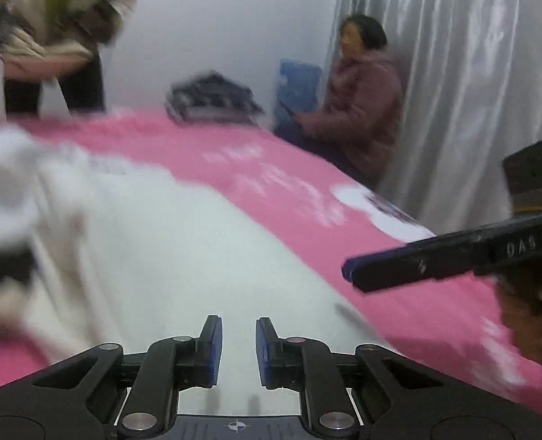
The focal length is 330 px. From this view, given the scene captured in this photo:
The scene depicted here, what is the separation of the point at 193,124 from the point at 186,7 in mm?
1058

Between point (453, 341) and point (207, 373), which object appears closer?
point (207, 373)

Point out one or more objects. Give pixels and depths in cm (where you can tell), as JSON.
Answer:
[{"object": "standing person", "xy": [55, 30]}, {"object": "folded white garment", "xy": [166, 257]}, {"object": "seated person", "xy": [358, 101], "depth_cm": 129.7}, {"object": "grey curtain", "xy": [482, 87], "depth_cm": 107.4}, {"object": "pink bed cover", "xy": [282, 168], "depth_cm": 69.7}]

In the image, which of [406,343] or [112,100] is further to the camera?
[112,100]

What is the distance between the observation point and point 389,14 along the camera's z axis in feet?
4.69

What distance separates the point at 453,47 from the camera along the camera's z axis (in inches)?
46.06

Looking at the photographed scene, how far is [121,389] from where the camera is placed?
0.08m

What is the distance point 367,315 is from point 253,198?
274 mm

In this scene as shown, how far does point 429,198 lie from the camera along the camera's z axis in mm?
1396

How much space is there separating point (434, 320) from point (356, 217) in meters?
0.24

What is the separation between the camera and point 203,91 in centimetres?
88.2

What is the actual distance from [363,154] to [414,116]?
14.10 inches

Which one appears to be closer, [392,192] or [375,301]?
[375,301]

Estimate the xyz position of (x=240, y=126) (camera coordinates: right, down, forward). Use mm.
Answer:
(-85, -271, 939)

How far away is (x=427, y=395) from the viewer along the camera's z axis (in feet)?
0.21

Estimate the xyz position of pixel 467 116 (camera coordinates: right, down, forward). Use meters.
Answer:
(0.815, -0.439, 1.165)

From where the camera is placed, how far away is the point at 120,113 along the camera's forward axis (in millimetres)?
1002

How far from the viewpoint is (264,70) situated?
180.8 centimetres
